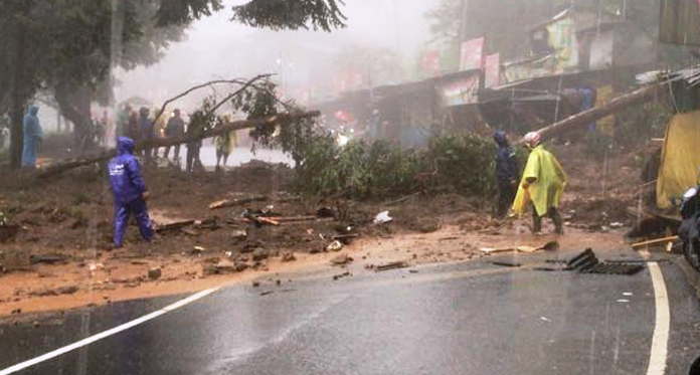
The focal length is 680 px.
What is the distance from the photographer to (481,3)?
4725cm

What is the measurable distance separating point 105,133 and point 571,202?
27218 mm

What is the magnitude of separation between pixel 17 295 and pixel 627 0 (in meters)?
31.6

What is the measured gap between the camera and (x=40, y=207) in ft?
39.4

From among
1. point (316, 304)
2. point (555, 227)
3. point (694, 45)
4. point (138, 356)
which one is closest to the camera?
point (138, 356)

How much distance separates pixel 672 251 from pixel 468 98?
69.4 ft

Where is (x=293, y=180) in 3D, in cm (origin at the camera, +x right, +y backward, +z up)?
(-128, -1538, 16)

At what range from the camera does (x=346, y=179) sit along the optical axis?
14.2 m

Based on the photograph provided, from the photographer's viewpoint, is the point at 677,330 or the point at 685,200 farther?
the point at 685,200

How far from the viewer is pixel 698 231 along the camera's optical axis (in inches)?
258

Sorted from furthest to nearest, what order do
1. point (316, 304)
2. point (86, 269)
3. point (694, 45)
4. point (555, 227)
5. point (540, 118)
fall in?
point (540, 118) → point (694, 45) → point (555, 227) → point (86, 269) → point (316, 304)

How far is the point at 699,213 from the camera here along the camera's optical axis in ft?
22.4

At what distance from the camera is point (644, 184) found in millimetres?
14406

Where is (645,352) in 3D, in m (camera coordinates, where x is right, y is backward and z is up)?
(2.13, -4.92, -1.19)

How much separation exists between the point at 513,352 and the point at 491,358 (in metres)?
0.22

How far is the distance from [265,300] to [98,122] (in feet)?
110

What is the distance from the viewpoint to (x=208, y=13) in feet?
62.0

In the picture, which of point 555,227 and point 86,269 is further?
point 555,227

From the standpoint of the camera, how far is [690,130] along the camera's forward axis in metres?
13.0

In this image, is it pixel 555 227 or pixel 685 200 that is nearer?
pixel 685 200

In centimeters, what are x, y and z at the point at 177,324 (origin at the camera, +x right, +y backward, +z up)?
(-157, -621, -124)

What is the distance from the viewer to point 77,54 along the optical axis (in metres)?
17.6

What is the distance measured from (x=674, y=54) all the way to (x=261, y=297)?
85.0ft
